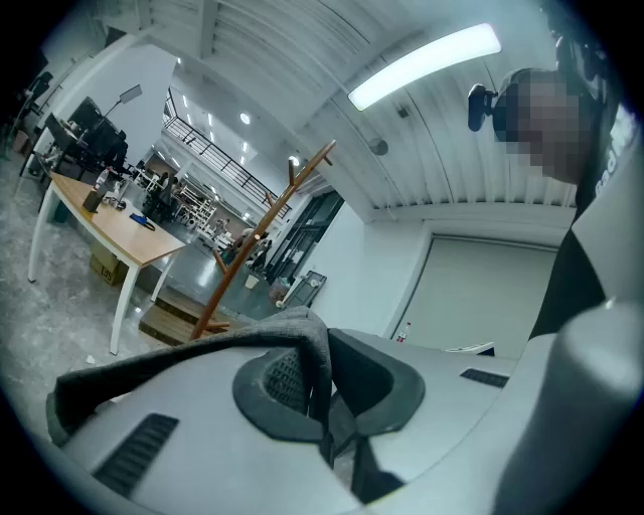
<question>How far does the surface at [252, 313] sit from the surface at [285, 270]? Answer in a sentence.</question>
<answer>Between the surface at [285, 270] and the surface at [252, 313], the distance is 2.74 m.</answer>
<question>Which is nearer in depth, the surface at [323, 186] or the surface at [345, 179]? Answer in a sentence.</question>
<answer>The nearer to the camera, of the surface at [323, 186] and the surface at [345, 179], is the surface at [345, 179].</answer>
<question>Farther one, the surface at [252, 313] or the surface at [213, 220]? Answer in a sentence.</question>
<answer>Looking at the surface at [252, 313] and the surface at [213, 220], the one further back is the surface at [213, 220].</answer>
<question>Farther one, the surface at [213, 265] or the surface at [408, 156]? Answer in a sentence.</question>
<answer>Ranking the surface at [213, 265] and the surface at [408, 156] by depth, the farther comes out as the surface at [213, 265].</answer>
